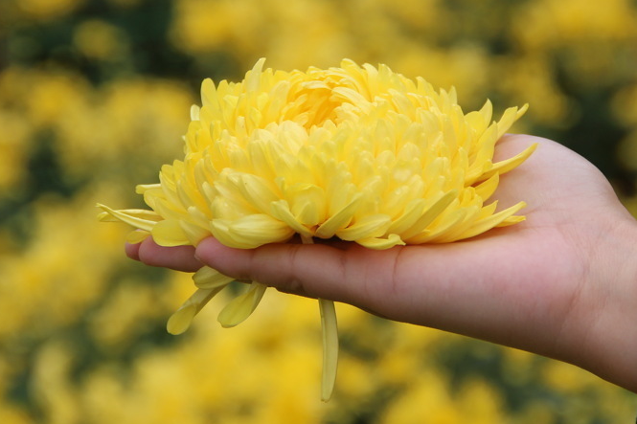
The width across the yellow chrysanthemum at (324,173) works out to 14 cm.
